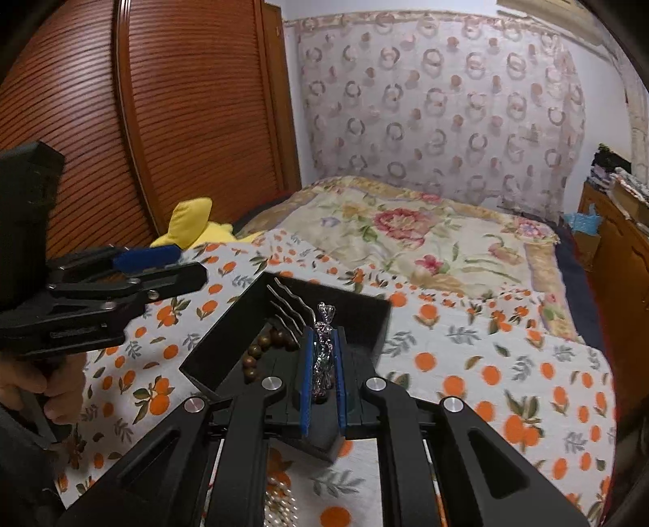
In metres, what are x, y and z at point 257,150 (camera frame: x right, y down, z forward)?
(-0.314, -0.589, 1.062)

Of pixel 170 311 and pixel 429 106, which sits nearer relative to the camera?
pixel 170 311

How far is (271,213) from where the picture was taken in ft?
3.413

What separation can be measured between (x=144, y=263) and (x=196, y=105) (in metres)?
0.888

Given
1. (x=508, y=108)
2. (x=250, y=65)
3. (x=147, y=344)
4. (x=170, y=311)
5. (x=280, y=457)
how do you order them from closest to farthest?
1. (x=280, y=457)
2. (x=147, y=344)
3. (x=170, y=311)
4. (x=250, y=65)
5. (x=508, y=108)

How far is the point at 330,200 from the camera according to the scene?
3.754 feet

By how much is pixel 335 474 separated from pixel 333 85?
88.53 inches

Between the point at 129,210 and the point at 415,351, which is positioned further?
the point at 129,210

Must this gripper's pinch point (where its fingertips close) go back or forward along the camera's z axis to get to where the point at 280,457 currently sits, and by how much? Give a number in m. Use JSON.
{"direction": "forward", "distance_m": 0.025}

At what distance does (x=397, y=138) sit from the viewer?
5.536 ft

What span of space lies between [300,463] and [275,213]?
3.255 ft

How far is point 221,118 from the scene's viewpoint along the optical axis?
2.695 feet

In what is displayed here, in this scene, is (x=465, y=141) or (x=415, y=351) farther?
(x=465, y=141)

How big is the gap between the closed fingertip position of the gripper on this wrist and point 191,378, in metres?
0.108

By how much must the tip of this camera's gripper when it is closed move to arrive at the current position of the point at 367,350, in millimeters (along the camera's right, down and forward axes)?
(40, 36, 96)

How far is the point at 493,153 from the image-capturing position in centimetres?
136.6

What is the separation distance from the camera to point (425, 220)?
1.002 m

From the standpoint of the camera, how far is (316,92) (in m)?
1.717

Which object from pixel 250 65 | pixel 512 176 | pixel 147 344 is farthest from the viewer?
pixel 512 176

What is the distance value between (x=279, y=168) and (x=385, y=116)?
3.435 feet

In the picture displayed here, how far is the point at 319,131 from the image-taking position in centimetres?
194.5

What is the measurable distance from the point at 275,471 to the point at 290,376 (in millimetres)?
129

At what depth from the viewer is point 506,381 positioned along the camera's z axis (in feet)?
0.568

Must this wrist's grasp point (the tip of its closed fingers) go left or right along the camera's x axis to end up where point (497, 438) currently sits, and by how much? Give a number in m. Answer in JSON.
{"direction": "right", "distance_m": 0.049}

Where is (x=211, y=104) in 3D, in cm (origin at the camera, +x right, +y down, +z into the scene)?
(-44.3, -67.2, 75.4)

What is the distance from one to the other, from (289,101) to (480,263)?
1.850m

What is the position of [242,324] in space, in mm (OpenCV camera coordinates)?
(-75, 48, 222)
